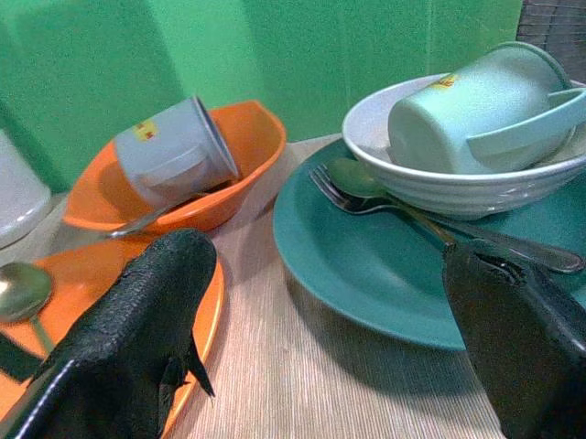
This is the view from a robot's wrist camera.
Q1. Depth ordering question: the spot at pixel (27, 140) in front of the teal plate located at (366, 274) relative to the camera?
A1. no

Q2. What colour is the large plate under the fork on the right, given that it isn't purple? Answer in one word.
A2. Teal

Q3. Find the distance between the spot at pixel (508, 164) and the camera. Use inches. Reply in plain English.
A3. In camera coordinates, the spot at pixel (508, 164) has a depth of 7.7 inches.

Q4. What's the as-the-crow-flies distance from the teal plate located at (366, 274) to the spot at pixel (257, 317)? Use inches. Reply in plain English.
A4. The teal plate located at (366, 274) and the spot at pixel (257, 317) are 2.8 inches apart.

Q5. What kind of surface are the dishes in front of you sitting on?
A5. They are on a light brown surface with a wood-grain look.

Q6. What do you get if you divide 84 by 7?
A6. It's 12

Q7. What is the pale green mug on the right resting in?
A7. A white bowl

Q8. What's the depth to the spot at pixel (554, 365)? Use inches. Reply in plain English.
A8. Looking through the camera, the spot at pixel (554, 365) is about 2.4 inches away.

